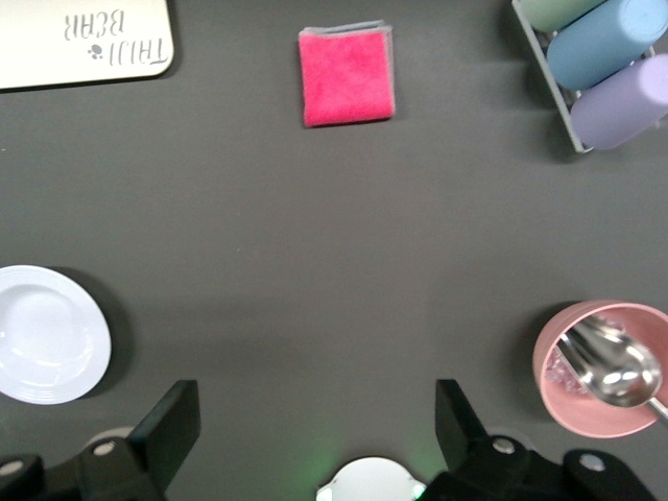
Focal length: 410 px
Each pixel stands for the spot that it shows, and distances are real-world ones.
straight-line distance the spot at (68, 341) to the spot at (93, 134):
316 millimetres
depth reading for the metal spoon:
549 millimetres
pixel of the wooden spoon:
No wooden spoon in view
